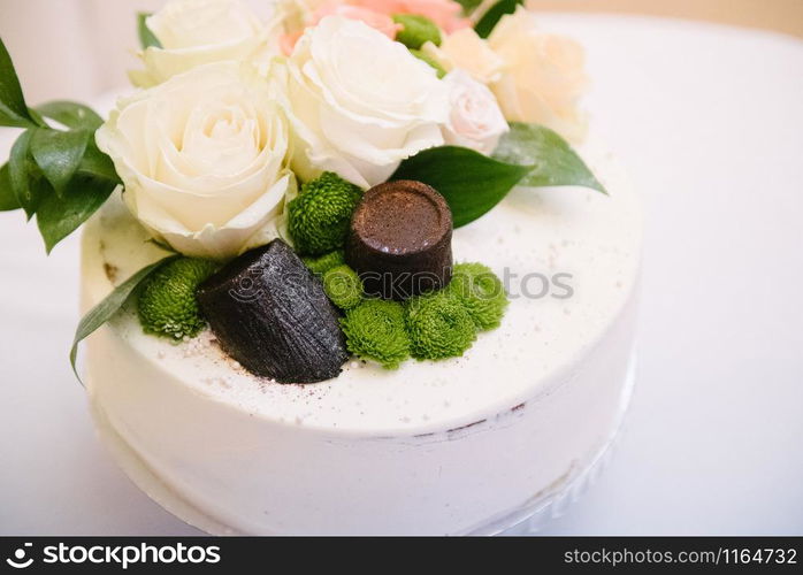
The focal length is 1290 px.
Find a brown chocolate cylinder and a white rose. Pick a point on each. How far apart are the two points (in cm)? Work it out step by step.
Brown chocolate cylinder: at (402, 240), depth ≈ 47.4 cm
White rose: at (204, 159), depth ≈ 46.4 cm
Difference in the image plane ≈ 7.7 cm
Depth difference = 47.4 − 46.4 = 1.0 cm
Total distance = √(difference in the image plane² + depth difference²) = √(7.7² + 1.0²) = 7.8 cm
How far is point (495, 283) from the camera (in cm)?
50.7
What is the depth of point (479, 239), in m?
0.532
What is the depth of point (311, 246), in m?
0.495
